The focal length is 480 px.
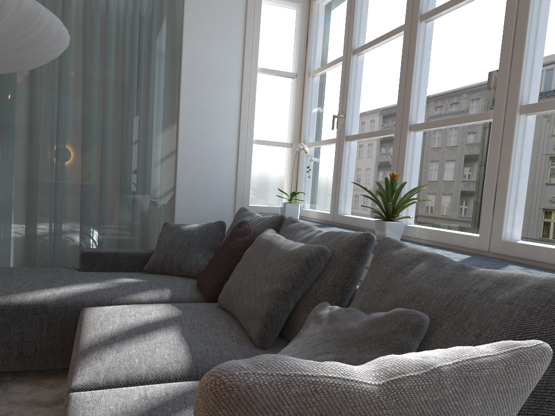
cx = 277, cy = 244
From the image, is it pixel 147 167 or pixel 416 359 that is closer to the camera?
pixel 416 359

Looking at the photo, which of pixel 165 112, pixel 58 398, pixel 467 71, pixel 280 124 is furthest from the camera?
pixel 280 124

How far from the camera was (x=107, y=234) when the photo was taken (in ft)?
11.1

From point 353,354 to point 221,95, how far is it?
2.77 metres

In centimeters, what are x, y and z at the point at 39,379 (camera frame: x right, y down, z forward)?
(-117, 66, 235)

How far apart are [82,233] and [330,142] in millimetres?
1822

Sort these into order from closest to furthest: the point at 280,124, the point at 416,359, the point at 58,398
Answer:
the point at 416,359
the point at 58,398
the point at 280,124

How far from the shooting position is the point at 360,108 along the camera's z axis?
88.1ft

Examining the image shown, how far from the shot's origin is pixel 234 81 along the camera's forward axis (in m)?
3.53

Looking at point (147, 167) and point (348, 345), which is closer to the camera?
point (348, 345)

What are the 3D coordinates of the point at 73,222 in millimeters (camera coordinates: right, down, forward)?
(-1396, -149, 3287)

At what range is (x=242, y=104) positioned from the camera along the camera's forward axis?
3563 mm

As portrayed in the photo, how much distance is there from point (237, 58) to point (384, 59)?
24.6 metres

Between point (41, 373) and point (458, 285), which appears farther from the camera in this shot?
point (41, 373)

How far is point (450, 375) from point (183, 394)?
3.02 ft

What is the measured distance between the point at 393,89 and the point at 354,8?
24.7 metres

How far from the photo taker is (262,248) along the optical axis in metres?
2.12

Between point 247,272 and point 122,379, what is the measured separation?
77 cm

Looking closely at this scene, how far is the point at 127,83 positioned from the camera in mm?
3287

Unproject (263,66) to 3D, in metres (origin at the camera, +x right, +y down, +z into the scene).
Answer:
(-0.86, -11.02, 29.81)

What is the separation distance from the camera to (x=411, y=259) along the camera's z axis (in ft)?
4.58

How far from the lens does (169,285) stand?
2.69 meters

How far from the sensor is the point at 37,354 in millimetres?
2241
